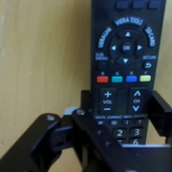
The distance between the lens and pixel (x=37, y=78) is 18.1 cm.
Along the camera's viewing axis, the remote at (x=127, y=47) is 13.3 cm out.
The depth of pixel (x=58, y=9) is 15.6 cm.
Measured from the camera, pixel (x=25, y=152) is 8.9 cm away.
The distance from the camera to pixel (x=113, y=27) is 12.8 cm.
Pixel (x=4, y=25) has a depth from the camera of 16.2 cm.
Of the pair pixel (x=132, y=116) and pixel (x=29, y=120), the one farther out is pixel (x=29, y=120).
